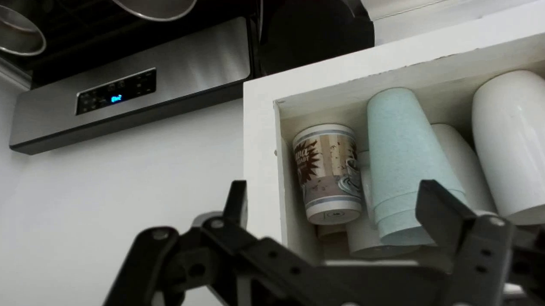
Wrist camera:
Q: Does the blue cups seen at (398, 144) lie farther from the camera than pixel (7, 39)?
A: No
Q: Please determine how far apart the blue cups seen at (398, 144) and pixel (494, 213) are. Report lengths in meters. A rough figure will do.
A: 0.15 m
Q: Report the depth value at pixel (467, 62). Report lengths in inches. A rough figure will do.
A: 13 in
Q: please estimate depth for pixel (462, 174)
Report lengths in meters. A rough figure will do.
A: 0.38 m
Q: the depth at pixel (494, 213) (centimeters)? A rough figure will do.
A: 36 cm
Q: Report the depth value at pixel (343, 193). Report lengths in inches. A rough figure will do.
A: 15 in
